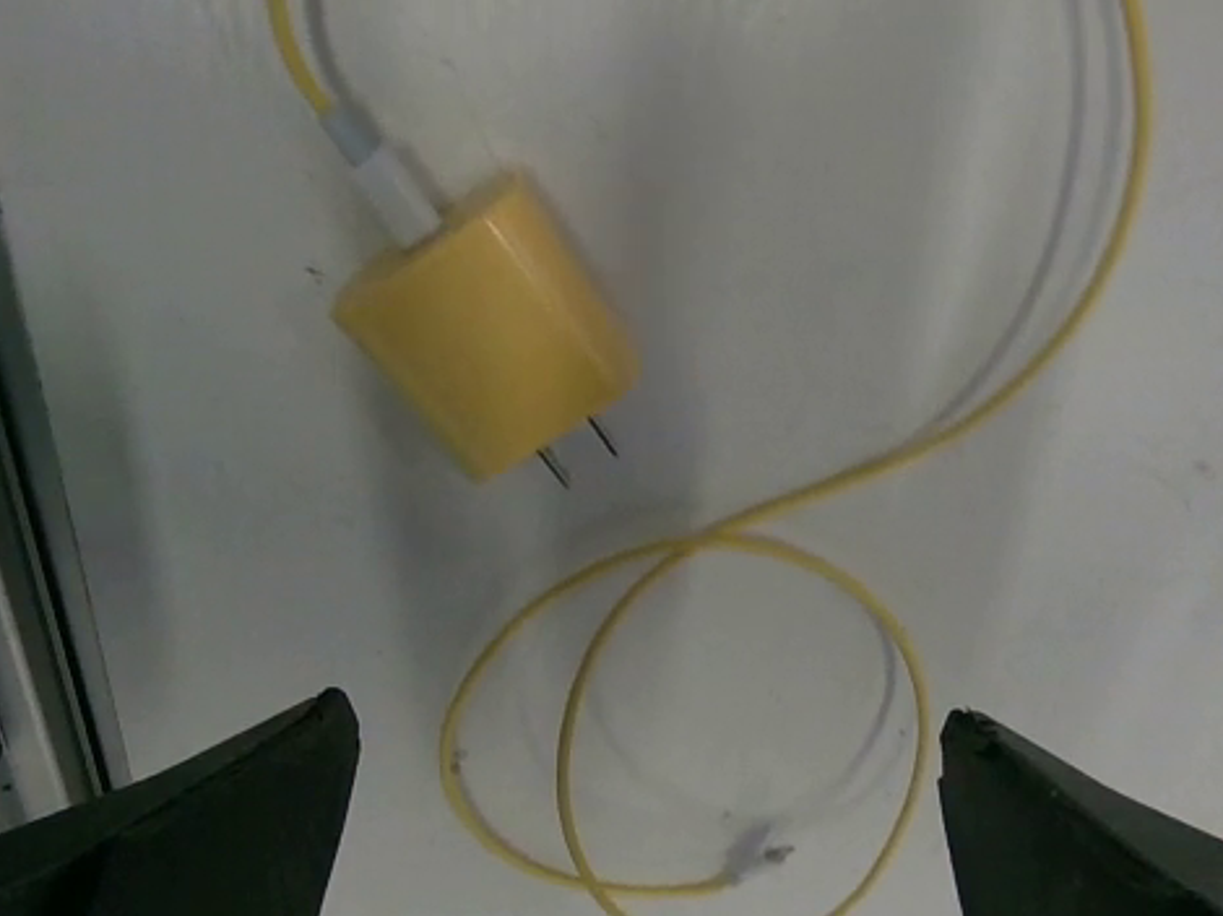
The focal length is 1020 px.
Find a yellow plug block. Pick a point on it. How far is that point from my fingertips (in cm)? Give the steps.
Where the fingertips would meet: at (645, 726), depth ≈ 14.9 cm
Yellow plug block: at (490, 326), depth ≈ 18.3 cm
Ahead = object depth - fingertip depth = 18.3 - 14.9 = 3.4 cm
Right of the fingertips ≈ -2.9 cm
Down from the fingertips ≈ -6.8 cm
Distance = √(ahead² + right² + down²) = √(3.4² + (-2.9)² + (-6.8)²) = 8.1 cm
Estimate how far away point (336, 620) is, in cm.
24.8
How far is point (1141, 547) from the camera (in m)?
0.28
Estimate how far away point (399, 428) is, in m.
0.22
